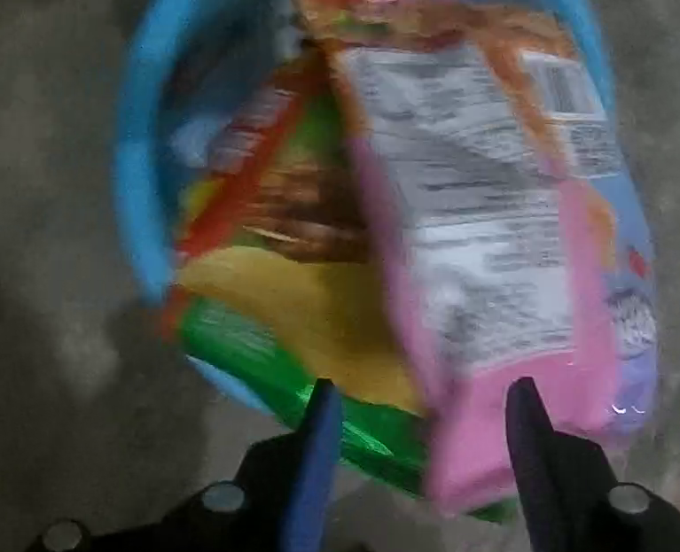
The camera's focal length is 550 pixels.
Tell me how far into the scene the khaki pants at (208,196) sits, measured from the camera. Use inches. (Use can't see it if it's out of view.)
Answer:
can't see it
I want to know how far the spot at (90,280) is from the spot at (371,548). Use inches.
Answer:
16.5 inches
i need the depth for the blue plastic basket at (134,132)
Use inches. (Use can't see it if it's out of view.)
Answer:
6.3 inches
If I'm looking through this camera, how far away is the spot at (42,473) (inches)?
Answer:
14.7 inches
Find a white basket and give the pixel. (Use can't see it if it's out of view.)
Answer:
can't see it
